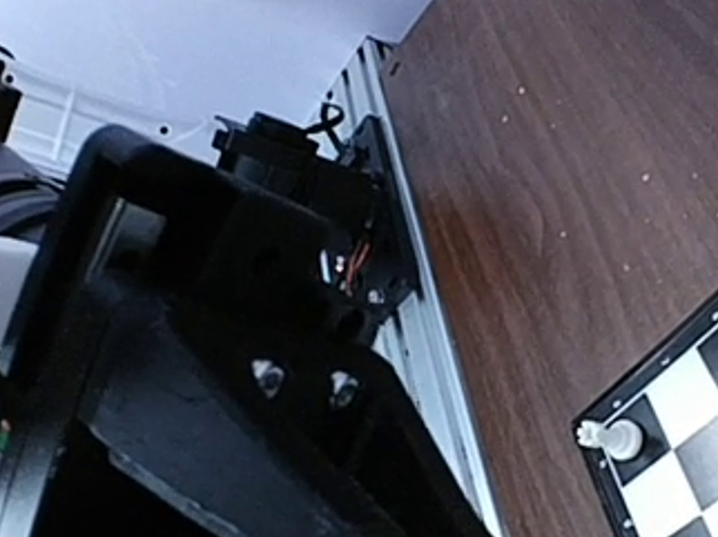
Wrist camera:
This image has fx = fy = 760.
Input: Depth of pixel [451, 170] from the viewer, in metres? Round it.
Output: Maybe 0.53 metres.
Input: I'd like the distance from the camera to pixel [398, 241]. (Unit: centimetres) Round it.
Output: I'd say 55 centimetres.
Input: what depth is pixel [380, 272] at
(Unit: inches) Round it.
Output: About 22 inches from the camera.
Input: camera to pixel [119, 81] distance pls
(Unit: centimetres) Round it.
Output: It's 73 centimetres away.
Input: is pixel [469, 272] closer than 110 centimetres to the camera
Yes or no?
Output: yes
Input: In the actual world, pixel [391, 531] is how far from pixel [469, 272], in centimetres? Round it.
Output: Roughly 39 centimetres in a straight line.
